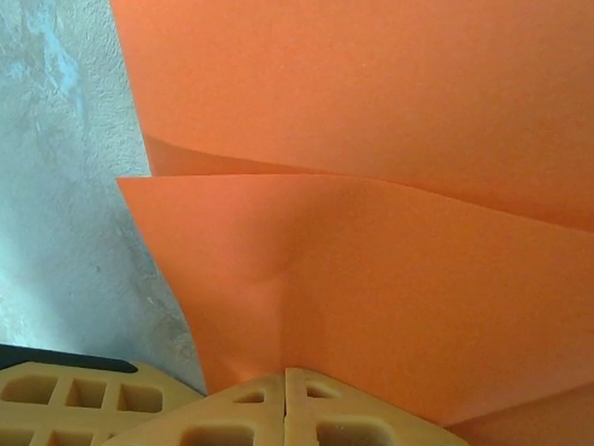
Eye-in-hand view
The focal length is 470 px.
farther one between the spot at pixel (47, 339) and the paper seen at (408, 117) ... The spot at pixel (47, 339)
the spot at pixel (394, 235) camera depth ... 64 millimeters
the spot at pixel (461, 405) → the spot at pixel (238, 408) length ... 34 millimeters
